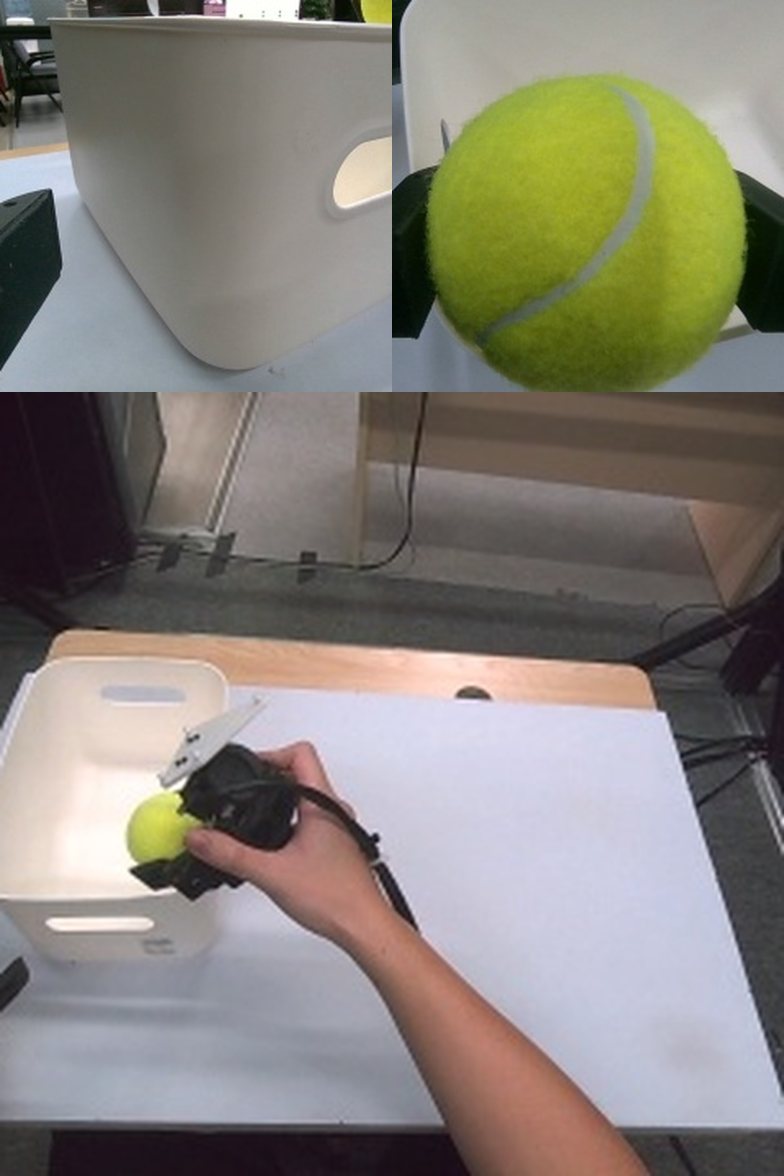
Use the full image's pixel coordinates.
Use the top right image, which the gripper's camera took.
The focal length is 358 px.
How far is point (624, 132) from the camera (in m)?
0.064
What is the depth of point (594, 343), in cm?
6.1
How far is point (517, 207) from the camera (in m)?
0.061
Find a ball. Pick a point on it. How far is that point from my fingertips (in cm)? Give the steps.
Where the fingertips would meet: pixel (575, 216), depth ≈ 11.2 cm
Ball: pixel (586, 233), depth ≈ 6.0 cm
Forward = object depth − fingertip depth = 6.0 − 11.2 = -5.2 cm
Right of the fingertips ≈ -0.2 cm
Down from the fingertips ≈ 0.0 cm
Straight-line distance = √(forward² + right² + down²) = √((-5.2)² + (-0.2)² + 0.0²) = 5.2 cm
